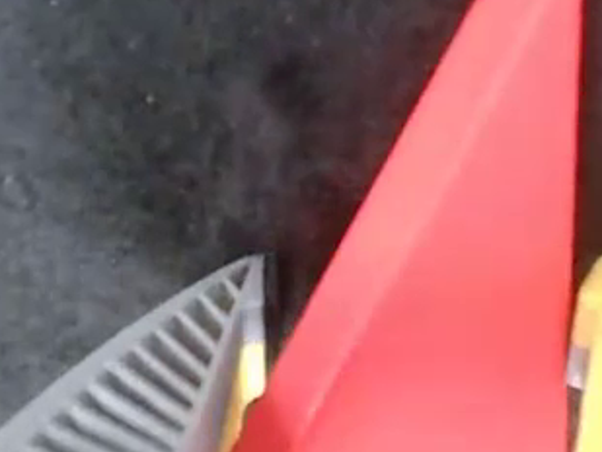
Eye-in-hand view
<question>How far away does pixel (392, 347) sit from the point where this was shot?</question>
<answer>Depth: 111 millimeters.</answer>
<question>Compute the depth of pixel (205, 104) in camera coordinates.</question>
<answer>Around 111 millimeters.</answer>
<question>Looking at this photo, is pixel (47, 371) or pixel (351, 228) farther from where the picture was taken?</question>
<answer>It would be pixel (47, 371).</answer>
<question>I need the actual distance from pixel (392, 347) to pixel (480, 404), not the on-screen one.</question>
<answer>About 16 millimeters apart.</answer>
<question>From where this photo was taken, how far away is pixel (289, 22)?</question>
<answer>It's 105 millimeters away.</answer>
